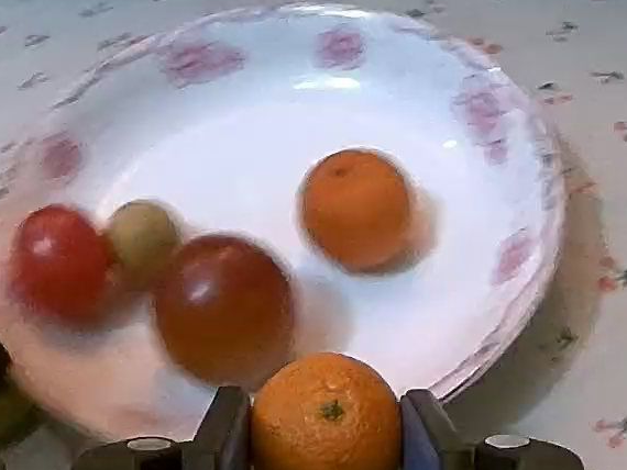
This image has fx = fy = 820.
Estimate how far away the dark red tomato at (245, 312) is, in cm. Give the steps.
Actual size ≈ 4.1 cm
Endpoints: (149, 303), (297, 317)
Apparent size = √((297 − 149)² + (317 − 303)²) = 149 px
Distance = focal length × actual size ÷ apparent size = 820 × 4.1 ÷ 149 = 22.6 cm
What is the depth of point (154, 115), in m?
0.298
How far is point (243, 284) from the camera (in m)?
0.209
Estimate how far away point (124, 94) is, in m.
0.295
